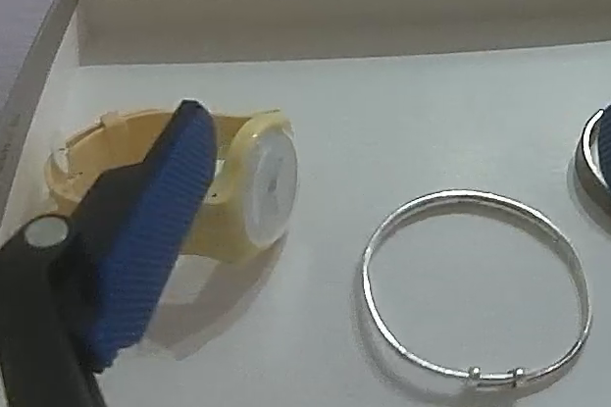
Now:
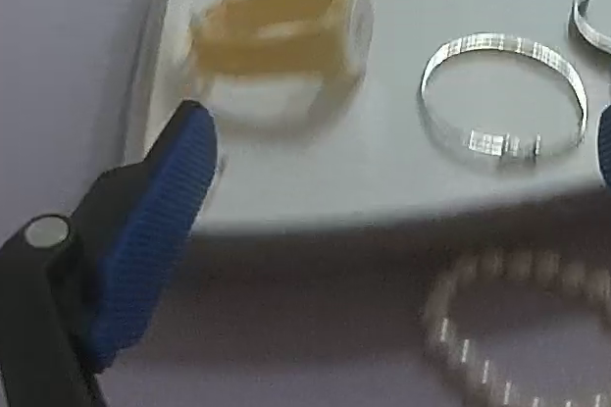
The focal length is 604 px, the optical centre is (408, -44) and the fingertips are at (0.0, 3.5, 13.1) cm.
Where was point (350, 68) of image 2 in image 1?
[259, 240]
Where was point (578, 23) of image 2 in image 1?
[587, 162]
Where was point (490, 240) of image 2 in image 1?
out of view
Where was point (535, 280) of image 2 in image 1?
out of view
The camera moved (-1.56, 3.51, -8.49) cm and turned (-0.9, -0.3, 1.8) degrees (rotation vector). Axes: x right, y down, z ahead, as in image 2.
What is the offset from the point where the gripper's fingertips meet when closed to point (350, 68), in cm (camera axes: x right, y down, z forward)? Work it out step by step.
Same point in image 1: (259, 240)
Lens distortion: too large to triangulate
Depth by eye ≈ 23.4 cm
Right of the camera = (x − centre x) × depth ÷ focal length = (350 − 408) × 23.4 ÷ 604 = -2.2 cm
Down from the camera = (y − centre y) × depth ÷ focal length = (68 − (-44)) × 23.4 ÷ 604 = 4.3 cm
Offset = (right, down, depth) − fingertips = (-2.2, 4.3, 23.4) − (0.0, 3.5, 13.1) = (-2.2, 0.8, 10.3) cm
Between the fingers? no
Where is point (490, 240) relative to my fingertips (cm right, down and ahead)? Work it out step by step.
Same point in image 1: out of view, so can't triangulate
Depth by eye ≈ 17.4 cm
Right of the camera ≈ 2.6 cm
Down from the camera ≈ 8.9 cm
Offset = (right, down, depth) − fingertips = (2.6, 8.9, 17.4) − (0.0, 3.5, 13.1) = (2.6, 5.4, 4.3) cm
Between the fingers? no
